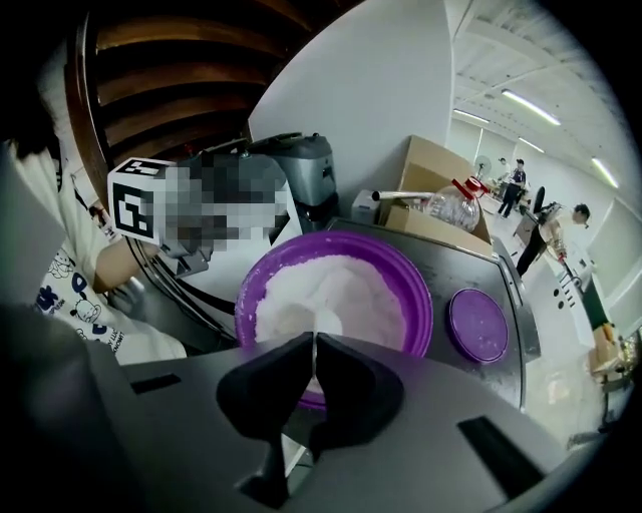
Based on this photo, what's the distance between the surface at (x=313, y=248) and the surface at (x=249, y=161)? Roughly is fine.
35 centimetres
Depth estimate for the surface at (x=436, y=171), please. Roughly is fine.
77 centimetres
Does the surface at (x=198, y=259) lie beyond 10 centimetres of the camera?
Yes
